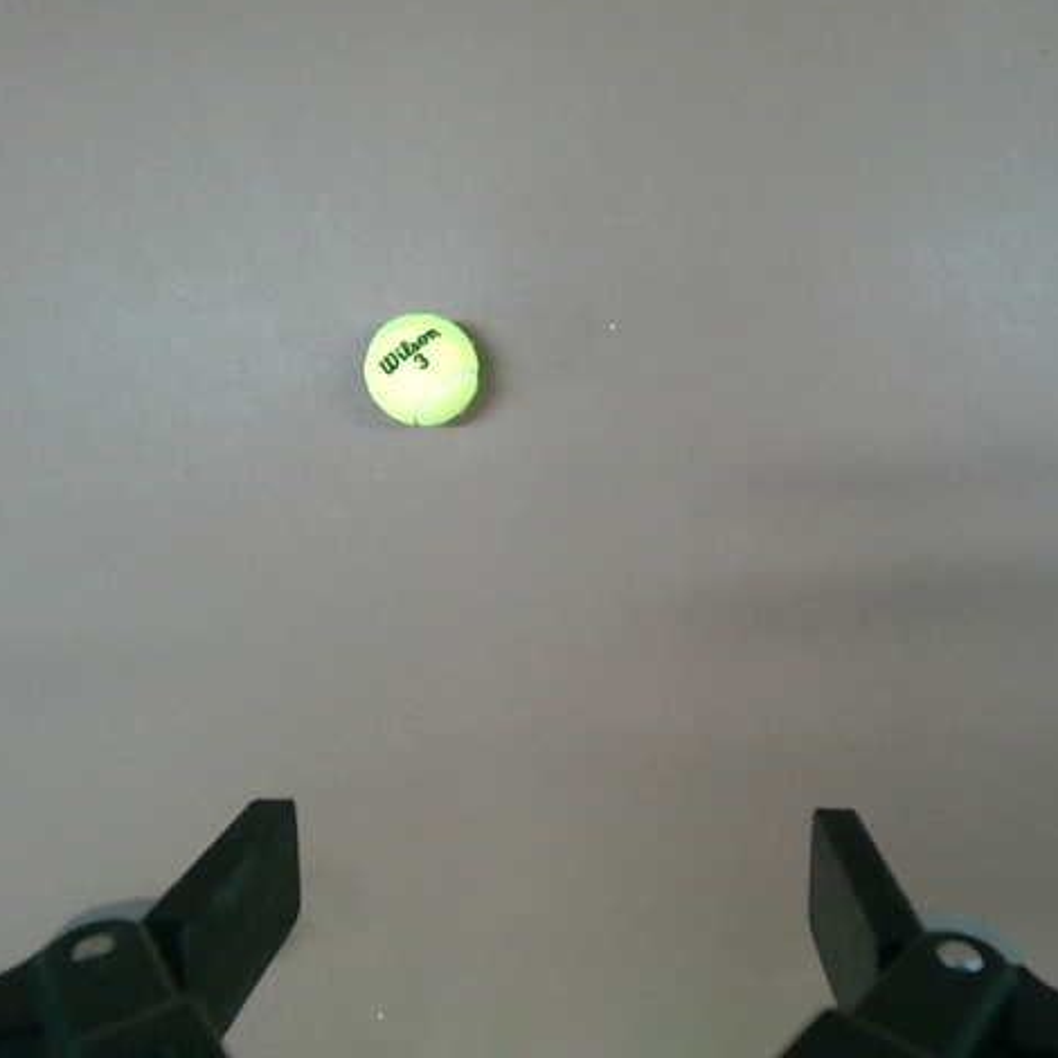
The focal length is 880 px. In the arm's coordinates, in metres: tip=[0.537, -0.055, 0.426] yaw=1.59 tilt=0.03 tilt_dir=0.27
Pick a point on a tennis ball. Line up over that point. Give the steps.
Tennis ball: at (419, 365)
Going straight down, the gripper lands at: (590, 543)
Offset right in the image ≈ -0.097 m
Offset up in the image ≈ 0.117 m
Image right, in the arm's axes = (cos(yaw), sin(yaw)) = (cos(1.59), sin(1.59)) = (-0.019, 1.000)
Image up, in the arm's axes = (-sin(yaw), cos(yaw)) = (-1.000, -0.019)
Move = offset right · image right + offset up · image up = -0.097 · (-0.019, 1.000) + 0.117 · (-1.000, -0.019) = (-0.115, -0.099) m
New position = tip + move = (0.537, -0.055) + (-0.115, -0.099) = (0.422, -0.154) m
Distance to move = √((-0.115)² + (-0.099)²) = 0.152 m
Lined up before moving (within 0.02 m)? 0.152 ≥ 0.02, so no
